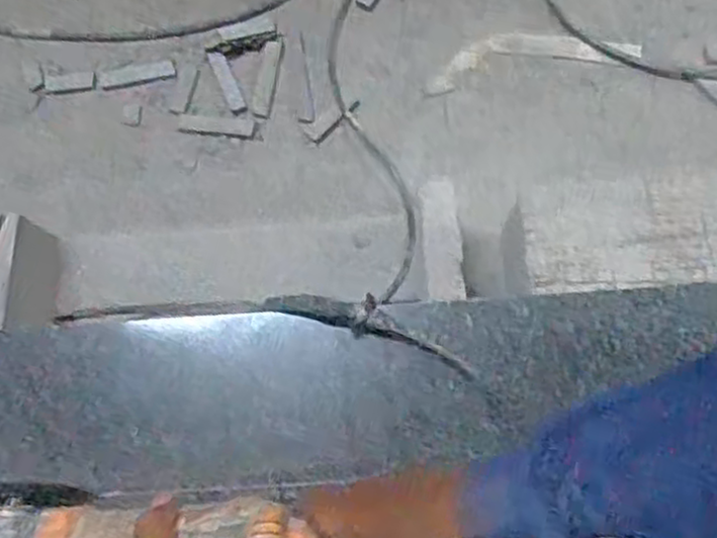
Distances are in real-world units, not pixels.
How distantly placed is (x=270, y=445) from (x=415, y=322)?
0.15 meters

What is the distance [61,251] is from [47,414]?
0.764 ft

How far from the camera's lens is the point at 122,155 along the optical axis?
32.48 inches

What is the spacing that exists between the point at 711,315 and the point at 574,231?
127 millimetres

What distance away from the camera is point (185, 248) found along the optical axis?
79.6cm

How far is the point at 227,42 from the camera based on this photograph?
33.37 inches

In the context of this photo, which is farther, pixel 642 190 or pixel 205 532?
pixel 642 190

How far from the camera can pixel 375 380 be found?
610 millimetres

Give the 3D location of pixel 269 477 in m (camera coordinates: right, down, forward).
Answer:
(-0.069, 0.163, 0.598)

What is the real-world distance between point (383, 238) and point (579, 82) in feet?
0.90

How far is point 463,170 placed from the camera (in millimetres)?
804

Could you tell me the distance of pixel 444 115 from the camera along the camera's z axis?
0.82 metres

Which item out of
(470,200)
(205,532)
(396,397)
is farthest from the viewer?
(470,200)

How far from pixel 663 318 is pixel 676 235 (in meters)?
0.08

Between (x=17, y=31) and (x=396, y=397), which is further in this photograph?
(x=17, y=31)

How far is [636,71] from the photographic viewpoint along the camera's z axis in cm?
81.6

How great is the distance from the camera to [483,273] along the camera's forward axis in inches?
31.40

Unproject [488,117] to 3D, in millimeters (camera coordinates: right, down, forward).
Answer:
(139, -162, 817)

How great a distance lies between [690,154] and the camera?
79.2 cm

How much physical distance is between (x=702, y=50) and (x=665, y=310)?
35.5 centimetres

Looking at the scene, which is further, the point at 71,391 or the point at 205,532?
the point at 71,391

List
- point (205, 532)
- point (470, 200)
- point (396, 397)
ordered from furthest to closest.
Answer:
point (470, 200)
point (396, 397)
point (205, 532)

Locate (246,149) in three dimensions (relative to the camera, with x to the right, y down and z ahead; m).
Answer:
(-0.120, -0.128, 0.821)
